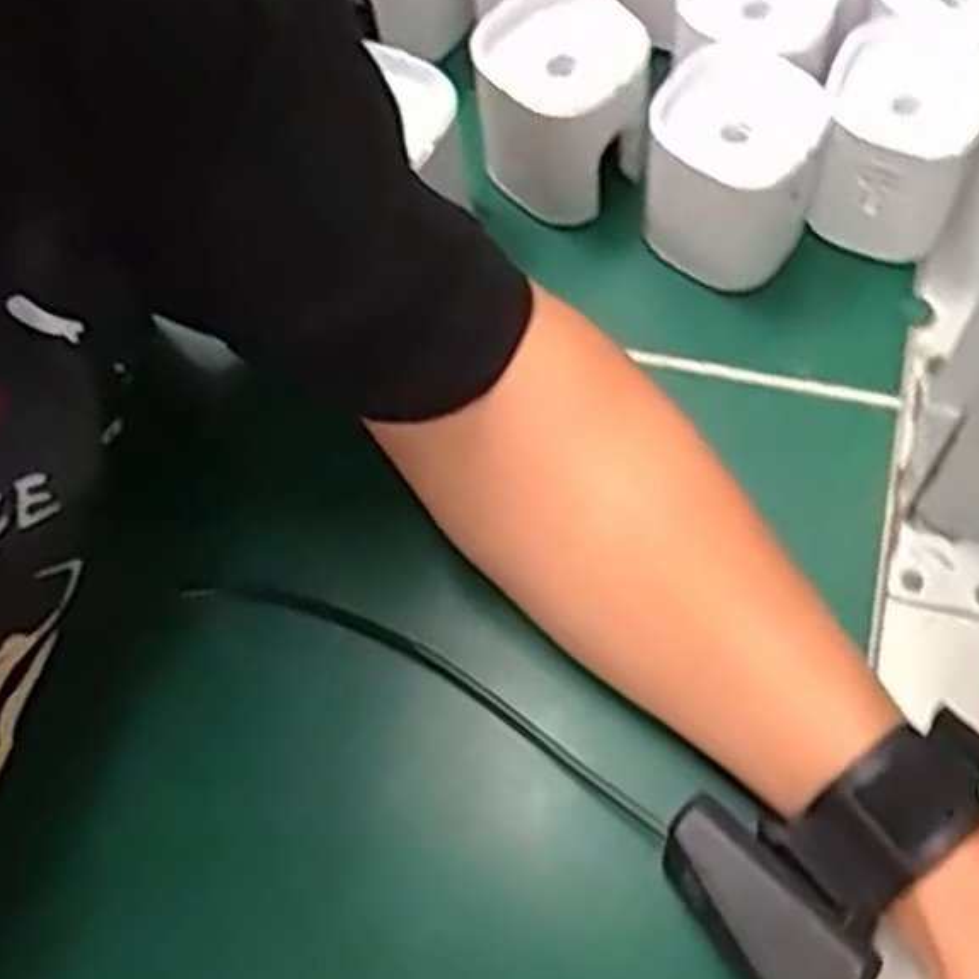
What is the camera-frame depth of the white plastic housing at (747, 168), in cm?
43.3
